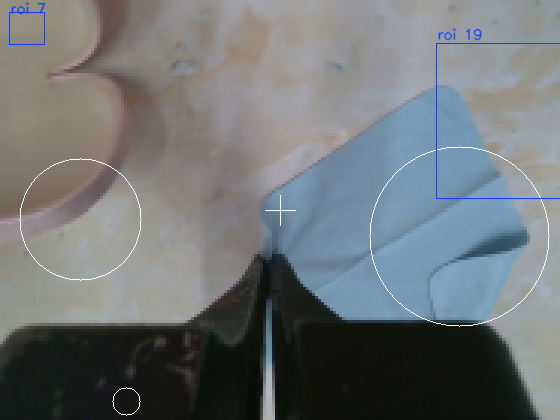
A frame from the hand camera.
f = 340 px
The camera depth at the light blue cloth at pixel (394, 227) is 15 centimeters.
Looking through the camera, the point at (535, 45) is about 14 centimeters away.
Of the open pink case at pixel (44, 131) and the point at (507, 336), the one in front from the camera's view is the open pink case at pixel (44, 131).
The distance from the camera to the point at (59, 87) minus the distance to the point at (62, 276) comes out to -3 centimeters.
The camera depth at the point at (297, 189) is 14 centimeters.
